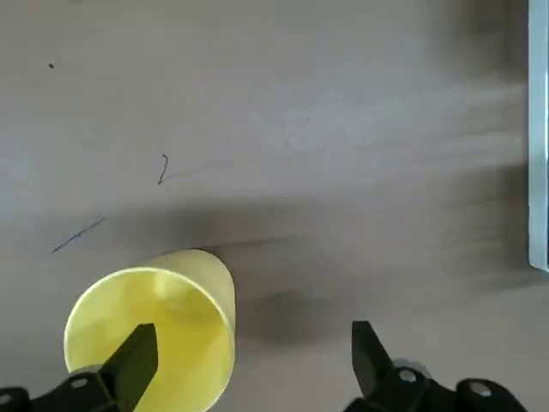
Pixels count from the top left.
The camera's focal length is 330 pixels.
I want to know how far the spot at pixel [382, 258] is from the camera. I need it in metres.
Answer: roughly 0.225 metres
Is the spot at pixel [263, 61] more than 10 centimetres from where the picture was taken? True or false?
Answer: true
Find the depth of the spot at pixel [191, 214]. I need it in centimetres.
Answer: roughly 22.3 centimetres
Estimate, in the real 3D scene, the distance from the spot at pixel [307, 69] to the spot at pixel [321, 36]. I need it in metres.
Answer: roughly 0.022 metres
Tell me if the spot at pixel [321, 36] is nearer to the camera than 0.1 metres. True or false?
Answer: false
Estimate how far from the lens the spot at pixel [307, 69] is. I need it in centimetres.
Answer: roughly 21.3 centimetres
